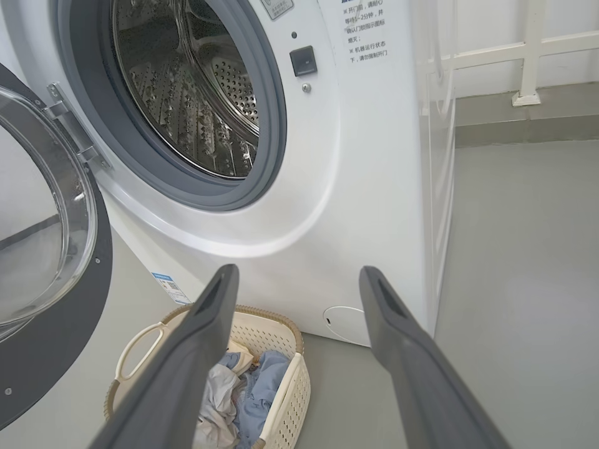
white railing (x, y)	column 527, row 55
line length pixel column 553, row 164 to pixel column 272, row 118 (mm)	754
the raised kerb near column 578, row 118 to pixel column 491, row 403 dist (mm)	734
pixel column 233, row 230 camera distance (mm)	450
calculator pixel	Calculator not found
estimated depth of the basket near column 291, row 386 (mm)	357
